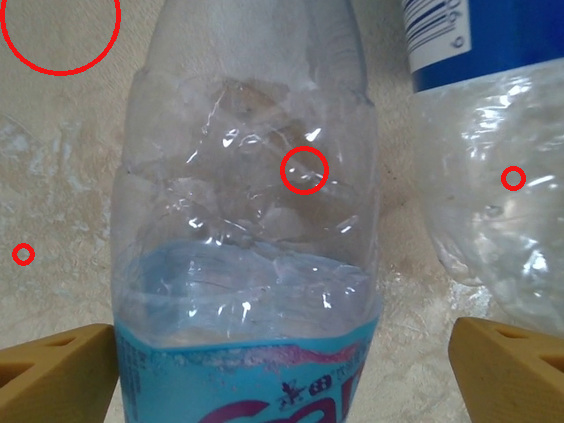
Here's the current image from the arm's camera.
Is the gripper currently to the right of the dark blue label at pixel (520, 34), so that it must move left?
no
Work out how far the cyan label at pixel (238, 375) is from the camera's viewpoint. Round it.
approximately 3 inches
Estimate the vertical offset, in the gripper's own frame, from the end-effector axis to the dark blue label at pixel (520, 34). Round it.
up by 3 inches
